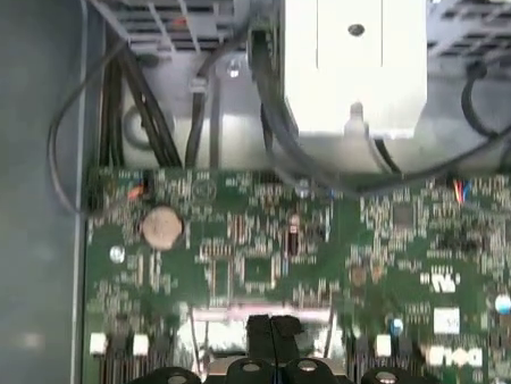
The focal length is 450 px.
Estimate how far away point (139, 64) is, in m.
0.244
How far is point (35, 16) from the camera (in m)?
0.177
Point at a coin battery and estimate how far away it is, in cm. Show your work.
Pixel: (161, 225)
Edges: (147, 242), (176, 213)
Span in the image = √((176 - 147)² + (242 - 213)²) = 41 px
True span ≈ 2.1 cm
Depth = focal length × true span / span in the image = 450 × 2.1 / 41 = 23.0 cm
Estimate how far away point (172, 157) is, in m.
0.244
